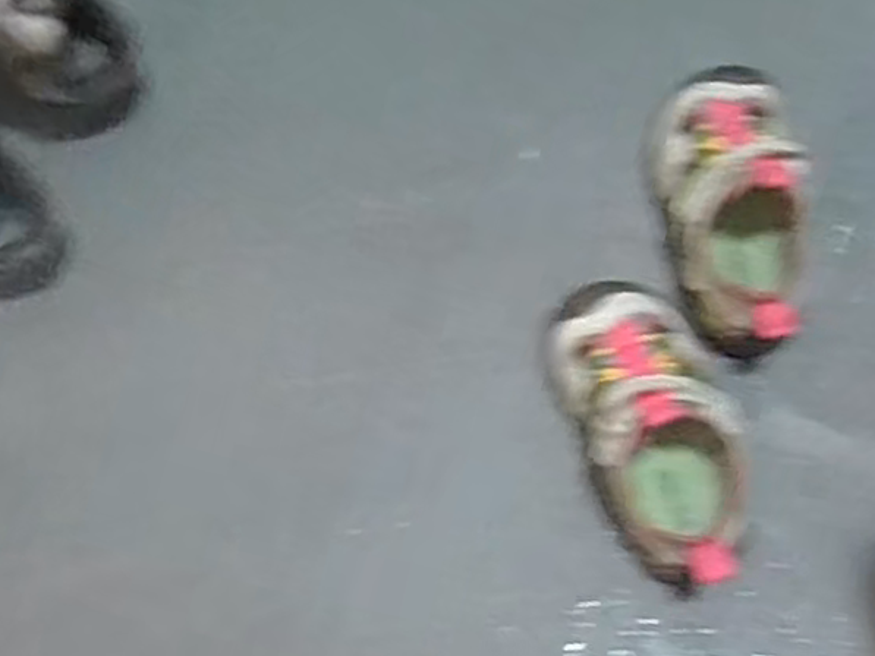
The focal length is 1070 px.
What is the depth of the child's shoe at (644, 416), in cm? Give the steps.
Edge pixels: (591, 282), (721, 582)
Actual size parallel to the image plane ≈ 15.9 cm
Size in the image = sqrt((721 - 591)^2 + (582 - 282)^2) = 327 px
Depth = focal length * actual size / size in the image = 1070 * 15.9 / 327 = 52.0 cm
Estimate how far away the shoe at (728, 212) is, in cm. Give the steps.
Edge pixels: (700, 72), (774, 350)
Actual size parallel to the image plane ≈ 14.9 cm
Size in the image = sqrt((774 - 700)^2 + (350 - 72)^2) = 288 px
Depth = focal length * actual size / size in the image = 1070 * 14.9 / 288 = 55.4 cm
